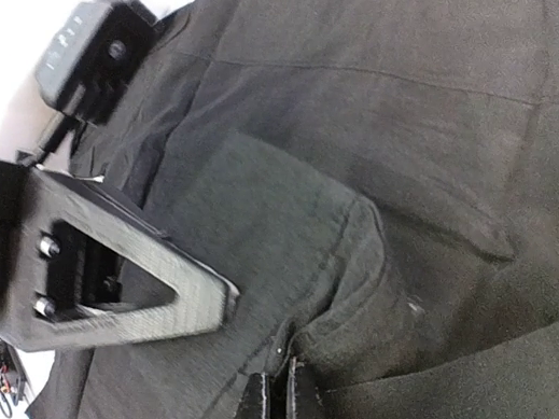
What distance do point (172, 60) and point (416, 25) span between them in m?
0.253

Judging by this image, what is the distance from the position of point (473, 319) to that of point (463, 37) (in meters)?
0.168

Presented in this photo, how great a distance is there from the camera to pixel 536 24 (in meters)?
0.172

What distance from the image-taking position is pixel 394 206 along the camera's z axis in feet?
0.658

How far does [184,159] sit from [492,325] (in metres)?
0.261

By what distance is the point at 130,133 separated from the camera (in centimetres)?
37.2

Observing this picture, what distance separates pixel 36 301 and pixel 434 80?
0.764 ft

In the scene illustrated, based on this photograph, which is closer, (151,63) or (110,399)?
(110,399)

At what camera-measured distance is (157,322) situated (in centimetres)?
10.9

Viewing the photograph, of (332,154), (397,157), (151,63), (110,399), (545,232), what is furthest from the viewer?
(151,63)

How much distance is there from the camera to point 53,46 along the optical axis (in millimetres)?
117

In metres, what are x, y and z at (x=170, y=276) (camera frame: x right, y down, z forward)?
(-0.033, 0.020, 0.109)

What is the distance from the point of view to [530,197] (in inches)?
6.41

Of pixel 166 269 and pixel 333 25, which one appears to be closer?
pixel 166 269

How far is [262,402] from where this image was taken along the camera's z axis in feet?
0.258

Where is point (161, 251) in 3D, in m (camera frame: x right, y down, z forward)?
(-0.036, 0.013, 0.108)

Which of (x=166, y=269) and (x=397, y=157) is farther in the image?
(x=397, y=157)

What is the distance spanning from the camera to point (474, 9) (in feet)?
0.645

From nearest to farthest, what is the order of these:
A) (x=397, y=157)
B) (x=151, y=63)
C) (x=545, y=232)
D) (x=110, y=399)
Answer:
1. (x=545, y=232)
2. (x=397, y=157)
3. (x=110, y=399)
4. (x=151, y=63)

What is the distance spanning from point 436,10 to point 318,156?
13.2cm

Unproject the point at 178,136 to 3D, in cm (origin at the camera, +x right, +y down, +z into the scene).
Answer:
(-9.1, -6.6, 32.3)

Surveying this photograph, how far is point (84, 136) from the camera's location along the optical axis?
43.8cm

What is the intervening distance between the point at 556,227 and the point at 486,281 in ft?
0.153
